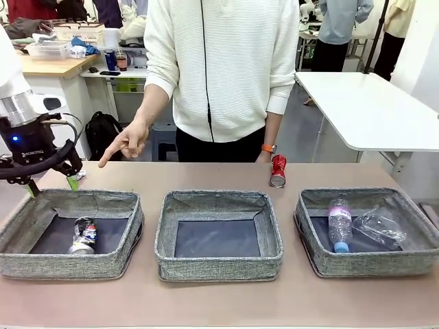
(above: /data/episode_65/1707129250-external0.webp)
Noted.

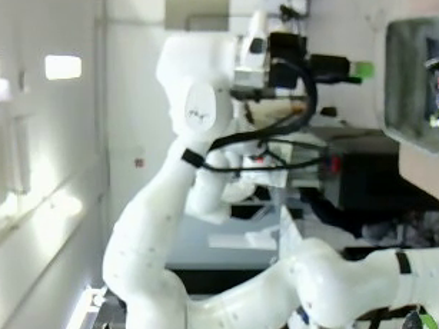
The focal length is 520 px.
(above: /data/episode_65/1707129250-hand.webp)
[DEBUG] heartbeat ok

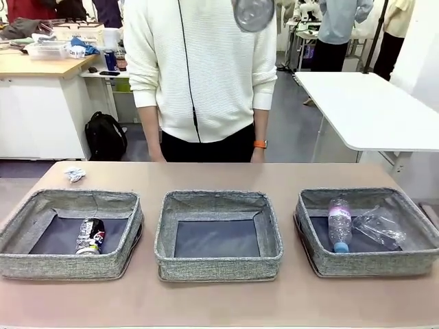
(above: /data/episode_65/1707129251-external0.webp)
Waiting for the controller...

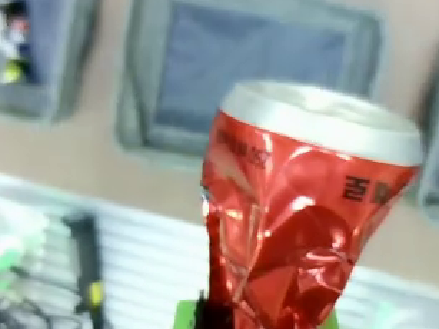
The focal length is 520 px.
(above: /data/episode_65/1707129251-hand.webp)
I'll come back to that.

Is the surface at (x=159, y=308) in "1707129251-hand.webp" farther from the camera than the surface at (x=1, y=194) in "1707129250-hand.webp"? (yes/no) No
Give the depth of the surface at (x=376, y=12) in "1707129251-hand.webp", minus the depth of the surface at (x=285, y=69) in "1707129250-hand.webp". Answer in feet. -1.0 feet
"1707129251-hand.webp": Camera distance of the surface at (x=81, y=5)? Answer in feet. 1.9 feet
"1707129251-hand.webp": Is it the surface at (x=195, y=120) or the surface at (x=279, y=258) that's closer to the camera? The surface at (x=279, y=258)
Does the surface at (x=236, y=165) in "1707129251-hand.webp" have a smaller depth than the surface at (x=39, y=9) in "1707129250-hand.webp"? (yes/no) Yes
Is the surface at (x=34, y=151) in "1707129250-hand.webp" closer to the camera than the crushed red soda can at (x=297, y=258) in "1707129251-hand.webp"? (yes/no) No
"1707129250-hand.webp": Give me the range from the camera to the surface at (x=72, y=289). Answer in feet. 15.4 feet
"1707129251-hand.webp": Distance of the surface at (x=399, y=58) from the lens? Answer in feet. 2.0 feet
